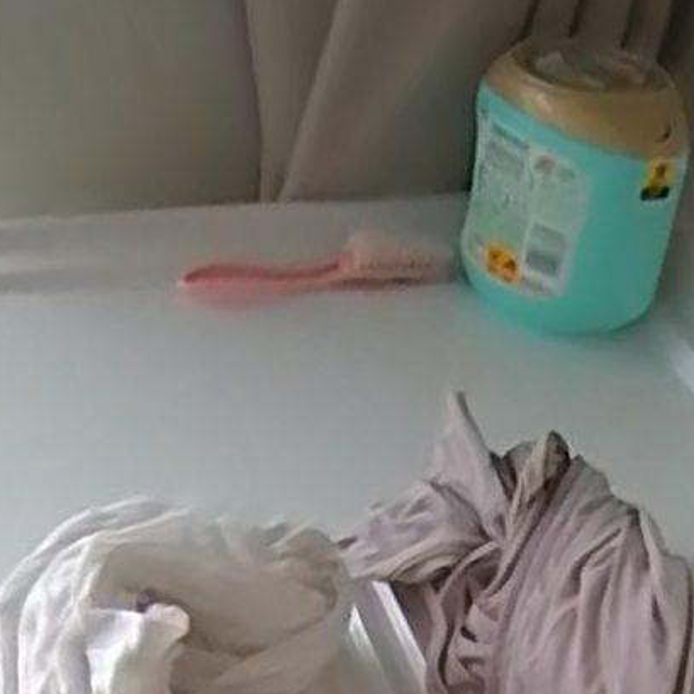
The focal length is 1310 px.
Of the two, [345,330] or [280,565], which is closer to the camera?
[280,565]

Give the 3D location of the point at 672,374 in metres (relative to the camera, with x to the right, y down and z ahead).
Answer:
(0.219, 0.018, 0.881)

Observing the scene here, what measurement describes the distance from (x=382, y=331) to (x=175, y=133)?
1.635ft

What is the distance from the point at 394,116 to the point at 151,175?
0.475 meters

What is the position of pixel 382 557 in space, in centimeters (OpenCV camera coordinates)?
(1.7, 10.2, 63.2)

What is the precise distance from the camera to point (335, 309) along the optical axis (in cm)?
92.6

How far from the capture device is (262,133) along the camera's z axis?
1.325 meters

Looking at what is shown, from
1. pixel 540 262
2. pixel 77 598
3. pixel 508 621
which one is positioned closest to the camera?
pixel 77 598

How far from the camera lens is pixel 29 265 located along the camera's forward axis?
91.8 centimetres

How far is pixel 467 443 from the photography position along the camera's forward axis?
63.2 centimetres

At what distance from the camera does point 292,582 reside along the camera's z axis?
0.560 meters

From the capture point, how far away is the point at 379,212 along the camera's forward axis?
3.139 feet

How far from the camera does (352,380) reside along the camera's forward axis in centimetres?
93.9

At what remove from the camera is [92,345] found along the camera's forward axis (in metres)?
0.917

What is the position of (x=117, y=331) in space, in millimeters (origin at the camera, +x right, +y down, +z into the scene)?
(-158, -10, 907)

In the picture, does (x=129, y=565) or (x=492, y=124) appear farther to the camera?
(x=492, y=124)

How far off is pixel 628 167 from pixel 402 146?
0.256m

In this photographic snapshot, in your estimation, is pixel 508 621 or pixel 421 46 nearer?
pixel 508 621

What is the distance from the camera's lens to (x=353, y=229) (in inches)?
37.38

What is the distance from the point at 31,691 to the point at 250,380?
1.529 feet

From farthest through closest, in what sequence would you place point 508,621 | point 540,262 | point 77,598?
point 540,262, point 508,621, point 77,598

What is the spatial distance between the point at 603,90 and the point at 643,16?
0.167m

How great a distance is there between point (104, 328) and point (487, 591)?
0.422 m
